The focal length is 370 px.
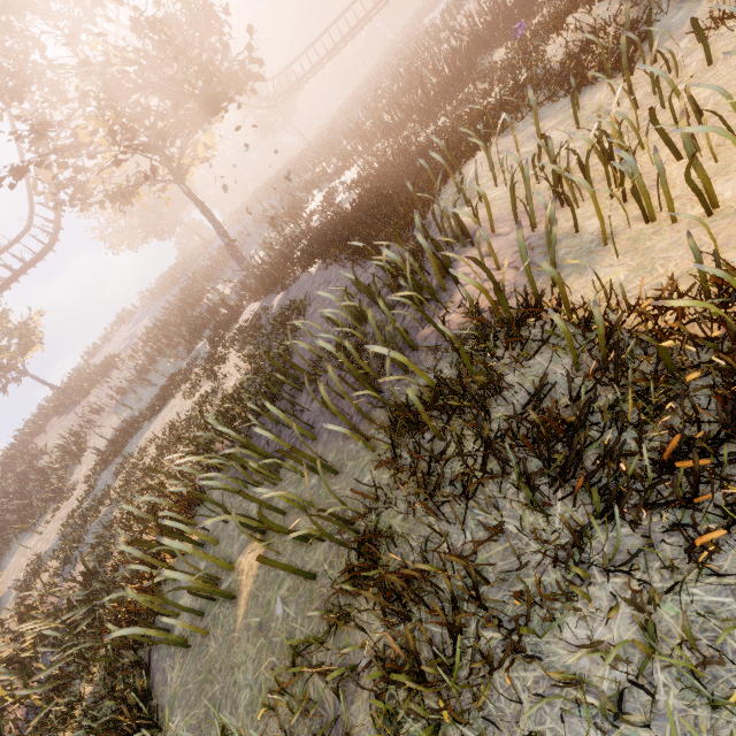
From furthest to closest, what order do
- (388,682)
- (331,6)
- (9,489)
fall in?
(331,6) → (9,489) → (388,682)

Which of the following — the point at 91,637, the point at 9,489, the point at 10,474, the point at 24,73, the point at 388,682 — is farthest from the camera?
the point at 10,474

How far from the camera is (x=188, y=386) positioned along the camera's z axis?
625 inches

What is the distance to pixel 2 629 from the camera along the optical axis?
41.2 feet

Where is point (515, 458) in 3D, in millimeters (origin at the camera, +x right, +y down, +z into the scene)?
(1287, 786, 3205)

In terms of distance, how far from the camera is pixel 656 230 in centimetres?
425

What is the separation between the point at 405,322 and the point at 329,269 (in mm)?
6437

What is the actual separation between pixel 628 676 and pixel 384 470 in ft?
8.29

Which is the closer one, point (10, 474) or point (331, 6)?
point (10, 474)

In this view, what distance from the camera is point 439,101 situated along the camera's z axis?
50.7ft

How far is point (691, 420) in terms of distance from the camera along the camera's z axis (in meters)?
2.69

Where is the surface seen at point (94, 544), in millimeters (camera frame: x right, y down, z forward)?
(-8123, 5250, 10945)

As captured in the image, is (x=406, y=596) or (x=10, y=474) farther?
(x=10, y=474)

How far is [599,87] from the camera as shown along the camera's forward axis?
788cm

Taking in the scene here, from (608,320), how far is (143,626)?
7.51 meters

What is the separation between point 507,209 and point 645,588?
6.36m

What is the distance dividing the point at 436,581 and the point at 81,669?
7.54m

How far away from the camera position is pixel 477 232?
17.0 ft

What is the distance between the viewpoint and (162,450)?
12.0 metres

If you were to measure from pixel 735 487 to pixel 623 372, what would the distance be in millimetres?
1030

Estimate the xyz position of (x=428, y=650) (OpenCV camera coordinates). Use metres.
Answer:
(0.43, 2.01, 2.62)

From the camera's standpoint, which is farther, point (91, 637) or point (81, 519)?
point (81, 519)

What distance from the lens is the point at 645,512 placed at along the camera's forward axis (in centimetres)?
226
